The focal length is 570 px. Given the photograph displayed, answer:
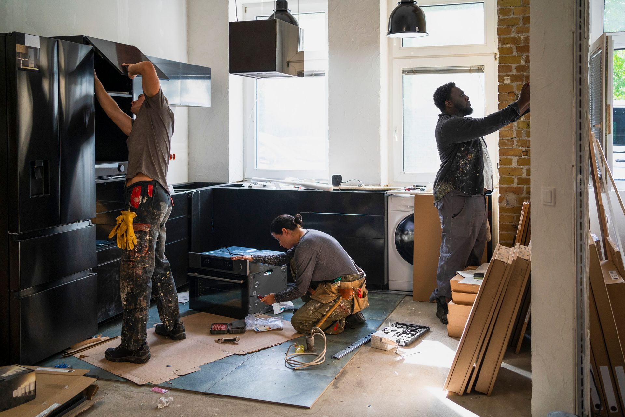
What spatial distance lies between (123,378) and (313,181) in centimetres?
302

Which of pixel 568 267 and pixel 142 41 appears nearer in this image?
pixel 568 267

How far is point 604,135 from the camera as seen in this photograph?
13.0 feet

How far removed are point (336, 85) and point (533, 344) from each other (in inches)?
135

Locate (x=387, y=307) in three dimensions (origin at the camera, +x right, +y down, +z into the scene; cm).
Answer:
(58, 77, 441)

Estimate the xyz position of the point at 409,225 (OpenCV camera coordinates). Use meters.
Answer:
(0.81, 0.14, 4.75)

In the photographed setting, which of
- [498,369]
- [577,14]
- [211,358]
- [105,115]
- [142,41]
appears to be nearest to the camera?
[577,14]

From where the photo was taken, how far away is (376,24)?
5.12m

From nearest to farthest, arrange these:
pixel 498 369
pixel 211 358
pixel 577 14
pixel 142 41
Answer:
pixel 577 14
pixel 498 369
pixel 211 358
pixel 142 41

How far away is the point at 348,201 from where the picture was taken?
4910 millimetres

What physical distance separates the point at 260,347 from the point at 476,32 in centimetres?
343

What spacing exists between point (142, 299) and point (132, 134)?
3.16 ft

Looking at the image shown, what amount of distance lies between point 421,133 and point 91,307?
10.8ft

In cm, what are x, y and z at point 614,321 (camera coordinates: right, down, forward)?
(138, 51, 260)

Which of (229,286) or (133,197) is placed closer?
(133,197)

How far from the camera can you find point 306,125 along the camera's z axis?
572cm

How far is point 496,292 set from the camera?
2.91 metres

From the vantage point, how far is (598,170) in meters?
3.05

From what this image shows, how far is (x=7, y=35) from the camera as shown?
295 centimetres

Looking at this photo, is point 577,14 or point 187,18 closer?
point 577,14

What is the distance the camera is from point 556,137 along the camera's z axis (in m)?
2.26

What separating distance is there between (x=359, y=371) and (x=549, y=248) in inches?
52.2

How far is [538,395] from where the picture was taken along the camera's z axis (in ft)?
7.91
